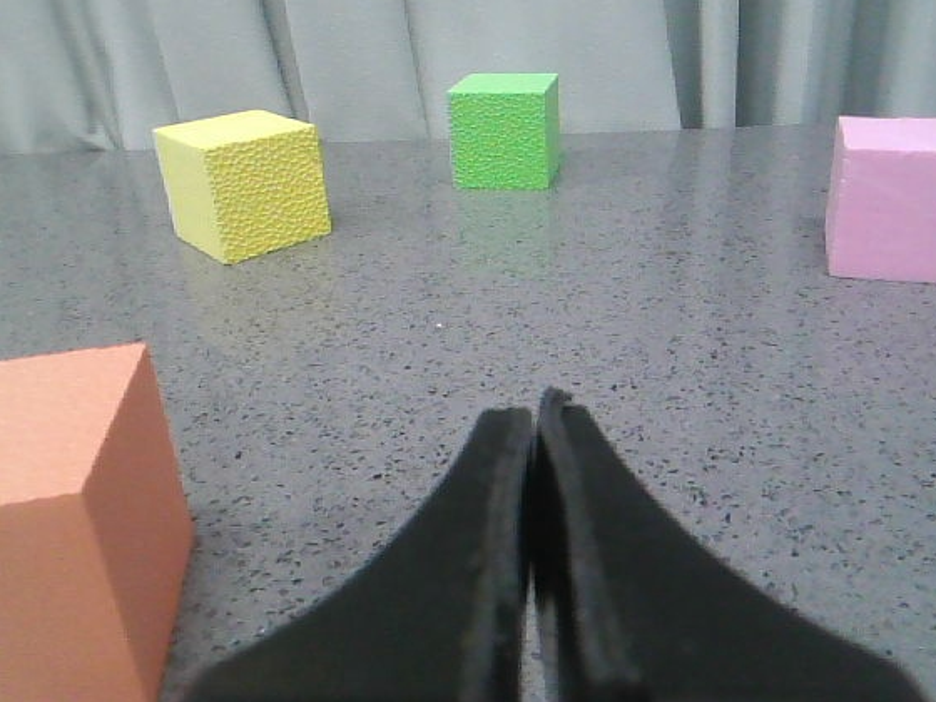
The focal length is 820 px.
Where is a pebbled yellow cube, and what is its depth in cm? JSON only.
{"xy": [246, 183], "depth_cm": 40.5}
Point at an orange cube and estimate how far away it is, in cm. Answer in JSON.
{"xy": [72, 527], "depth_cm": 15.4}
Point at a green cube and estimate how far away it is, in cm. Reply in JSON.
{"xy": [503, 129], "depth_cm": 49.2}
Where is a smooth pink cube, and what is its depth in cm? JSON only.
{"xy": [915, 199], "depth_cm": 34.7}
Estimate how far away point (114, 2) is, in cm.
58.7
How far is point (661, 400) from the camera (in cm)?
28.3
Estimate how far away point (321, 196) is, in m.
0.44
